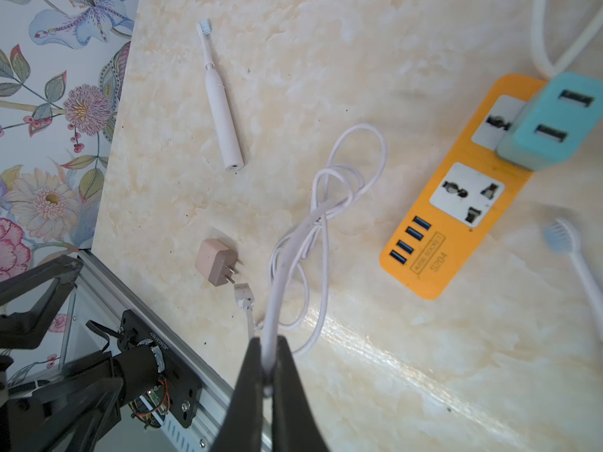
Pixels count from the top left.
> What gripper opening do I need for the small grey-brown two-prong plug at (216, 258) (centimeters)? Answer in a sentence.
The small grey-brown two-prong plug at (216, 258) has a width of 5.1 centimeters.
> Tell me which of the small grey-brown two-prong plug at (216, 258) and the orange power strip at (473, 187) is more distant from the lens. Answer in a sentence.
Looking at the small grey-brown two-prong plug at (216, 258) and the orange power strip at (473, 187), the one further back is the small grey-brown two-prong plug.
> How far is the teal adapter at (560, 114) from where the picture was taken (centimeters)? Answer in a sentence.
Along the camera's viewing axis, the teal adapter at (560, 114) is 13.8 centimeters out.
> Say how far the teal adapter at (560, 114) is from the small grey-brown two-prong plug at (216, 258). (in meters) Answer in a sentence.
Measured in 3D, the distance from the teal adapter at (560, 114) to the small grey-brown two-prong plug at (216, 258) is 0.308 meters.
